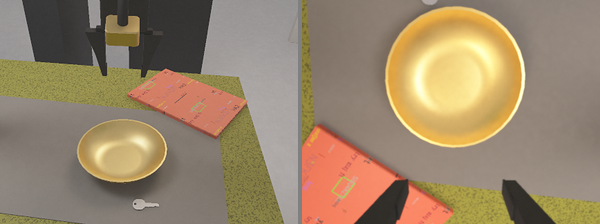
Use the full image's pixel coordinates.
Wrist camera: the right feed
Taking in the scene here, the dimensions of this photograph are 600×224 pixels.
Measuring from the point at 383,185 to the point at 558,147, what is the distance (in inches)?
11.04

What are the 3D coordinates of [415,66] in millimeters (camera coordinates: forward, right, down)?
(247, -46, -59)

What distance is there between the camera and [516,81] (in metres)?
0.233

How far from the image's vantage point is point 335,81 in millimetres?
261

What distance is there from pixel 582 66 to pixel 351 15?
0.309 meters

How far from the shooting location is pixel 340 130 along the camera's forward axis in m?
0.282

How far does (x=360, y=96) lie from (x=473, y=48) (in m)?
0.168

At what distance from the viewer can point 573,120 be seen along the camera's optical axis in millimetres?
277

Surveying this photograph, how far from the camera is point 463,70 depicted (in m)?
0.253

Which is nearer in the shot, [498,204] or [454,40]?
[454,40]

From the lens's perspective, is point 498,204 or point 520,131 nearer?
point 520,131

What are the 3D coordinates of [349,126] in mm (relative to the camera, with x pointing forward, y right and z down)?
(280, -148, 21)

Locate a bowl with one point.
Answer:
(455, 76)

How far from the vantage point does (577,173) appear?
30.2 cm

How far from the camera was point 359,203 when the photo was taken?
0.307m

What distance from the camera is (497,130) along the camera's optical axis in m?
0.243

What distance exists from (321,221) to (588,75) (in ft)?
1.542

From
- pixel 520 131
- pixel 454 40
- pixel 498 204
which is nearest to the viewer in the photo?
pixel 454 40

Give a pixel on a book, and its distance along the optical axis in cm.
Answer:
[348, 189], 30.0 cm
